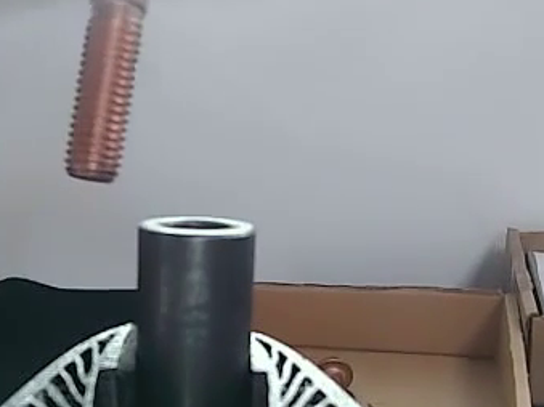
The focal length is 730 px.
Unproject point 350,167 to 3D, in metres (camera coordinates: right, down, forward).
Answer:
(0.051, -0.023, 0.482)

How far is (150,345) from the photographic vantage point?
0.385ft

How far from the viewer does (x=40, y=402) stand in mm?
104

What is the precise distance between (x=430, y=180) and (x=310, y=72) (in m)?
0.102

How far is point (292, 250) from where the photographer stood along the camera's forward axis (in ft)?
1.673

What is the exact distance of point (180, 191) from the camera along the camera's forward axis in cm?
51.1

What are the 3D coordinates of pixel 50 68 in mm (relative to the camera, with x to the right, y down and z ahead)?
(-152, -93, 494)

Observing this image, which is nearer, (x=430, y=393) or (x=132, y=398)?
(x=132, y=398)

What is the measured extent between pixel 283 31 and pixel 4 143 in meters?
0.222

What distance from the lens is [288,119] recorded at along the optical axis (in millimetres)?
478

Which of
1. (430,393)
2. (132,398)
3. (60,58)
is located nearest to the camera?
(132,398)

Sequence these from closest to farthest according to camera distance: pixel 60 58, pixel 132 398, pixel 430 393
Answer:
pixel 132 398
pixel 430 393
pixel 60 58

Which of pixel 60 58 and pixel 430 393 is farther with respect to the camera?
pixel 60 58

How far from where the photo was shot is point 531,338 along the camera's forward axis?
1.204ft

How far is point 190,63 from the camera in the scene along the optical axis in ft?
1.563

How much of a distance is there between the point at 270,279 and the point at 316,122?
4.68 inches

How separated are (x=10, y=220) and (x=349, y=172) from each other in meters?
0.260

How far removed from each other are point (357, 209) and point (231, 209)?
8.6 cm

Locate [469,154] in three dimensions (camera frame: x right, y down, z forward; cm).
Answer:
(12.1, -3.0, 46.5)

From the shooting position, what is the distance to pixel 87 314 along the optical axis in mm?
530

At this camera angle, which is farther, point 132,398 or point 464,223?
point 464,223

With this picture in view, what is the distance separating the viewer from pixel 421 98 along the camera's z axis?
458mm

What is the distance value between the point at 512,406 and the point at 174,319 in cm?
25.7
